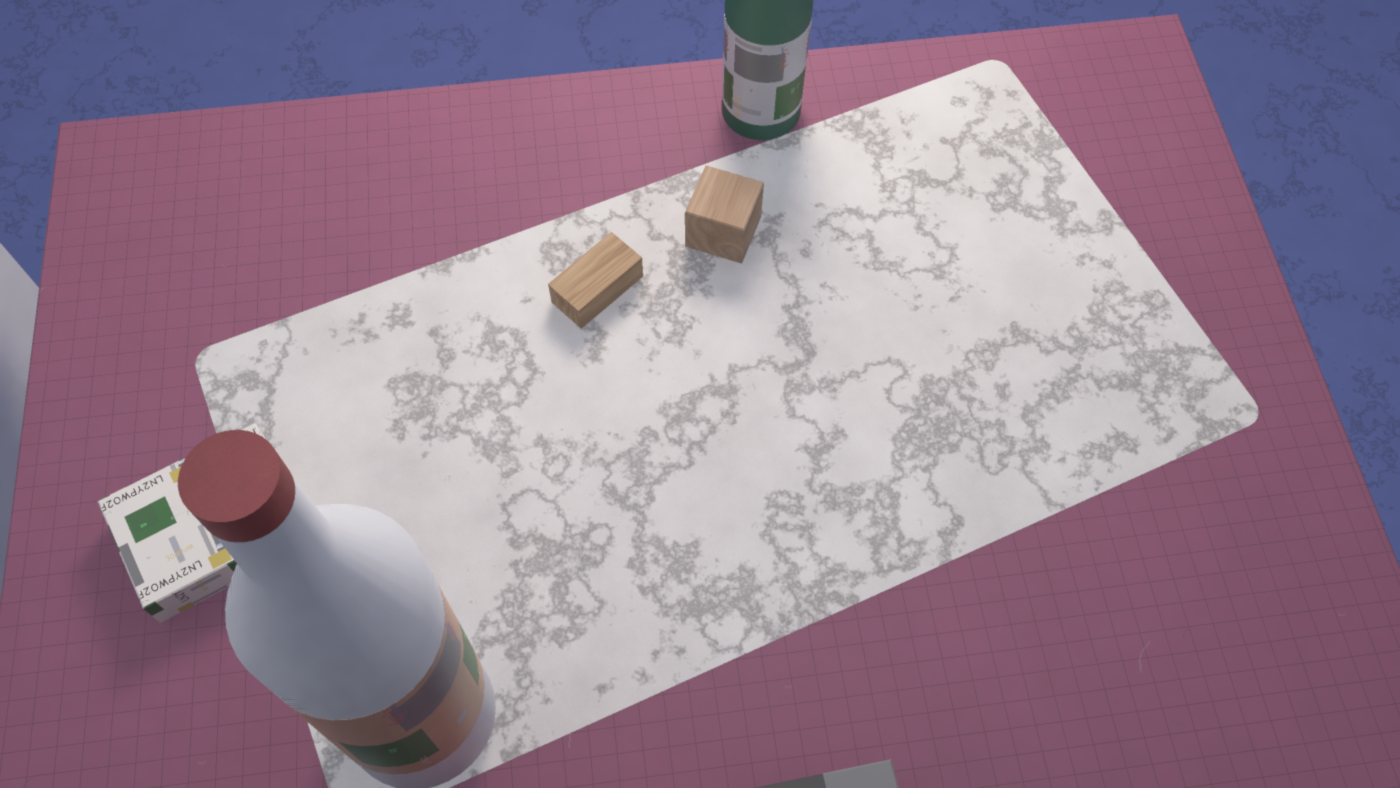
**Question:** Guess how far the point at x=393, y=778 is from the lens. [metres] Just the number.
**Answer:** 0.605

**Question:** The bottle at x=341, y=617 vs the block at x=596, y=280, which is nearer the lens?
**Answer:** bottle

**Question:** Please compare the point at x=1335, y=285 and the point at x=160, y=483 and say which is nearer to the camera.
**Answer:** point at x=160, y=483

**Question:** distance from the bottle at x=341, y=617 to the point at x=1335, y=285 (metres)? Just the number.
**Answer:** 1.443

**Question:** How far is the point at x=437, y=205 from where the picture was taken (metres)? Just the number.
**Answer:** 0.790

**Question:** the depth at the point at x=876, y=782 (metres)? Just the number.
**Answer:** 0.604

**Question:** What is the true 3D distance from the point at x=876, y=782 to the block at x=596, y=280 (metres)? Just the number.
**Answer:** 0.319

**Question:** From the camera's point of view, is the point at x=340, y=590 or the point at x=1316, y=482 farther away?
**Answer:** point at x=1316, y=482

